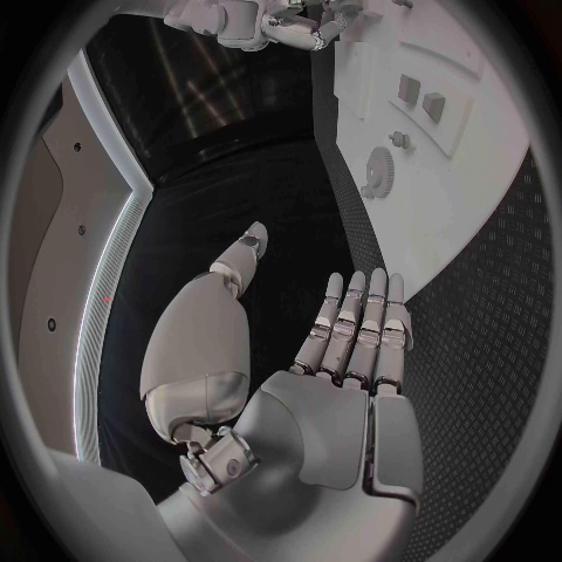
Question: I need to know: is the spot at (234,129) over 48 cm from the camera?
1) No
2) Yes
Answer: 2) Yes

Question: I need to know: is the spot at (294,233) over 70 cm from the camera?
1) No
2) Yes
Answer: 2) Yes

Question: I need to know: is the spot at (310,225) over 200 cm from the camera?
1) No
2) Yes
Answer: 1) No

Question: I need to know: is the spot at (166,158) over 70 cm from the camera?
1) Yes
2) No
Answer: 1) Yes

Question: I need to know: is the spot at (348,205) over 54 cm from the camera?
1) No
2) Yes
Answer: 1) No

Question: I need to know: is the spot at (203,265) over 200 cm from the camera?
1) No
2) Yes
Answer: 1) No

